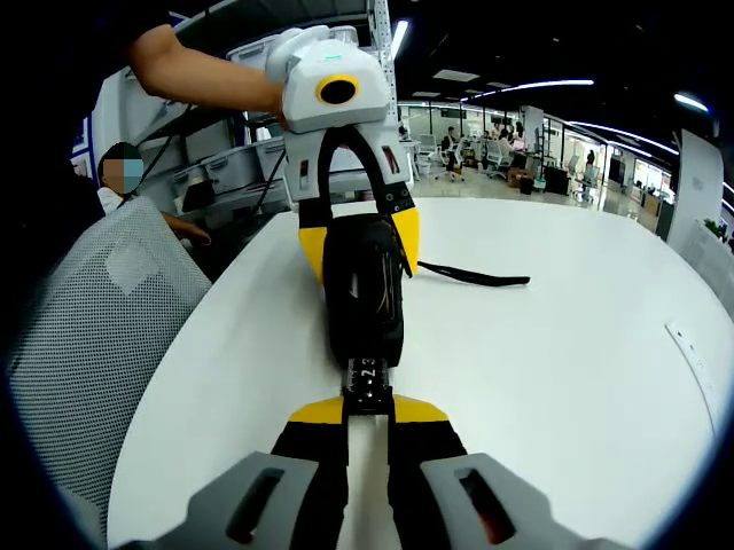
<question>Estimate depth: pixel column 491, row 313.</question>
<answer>0.19 m</answer>
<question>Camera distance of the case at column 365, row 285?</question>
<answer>0.13 m</answer>
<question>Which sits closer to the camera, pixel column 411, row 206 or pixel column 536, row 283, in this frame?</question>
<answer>pixel column 411, row 206</answer>
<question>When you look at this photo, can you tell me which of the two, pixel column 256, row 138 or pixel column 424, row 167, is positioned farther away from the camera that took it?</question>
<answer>pixel column 424, row 167</answer>
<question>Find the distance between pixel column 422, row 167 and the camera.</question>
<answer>3.94 m</answer>
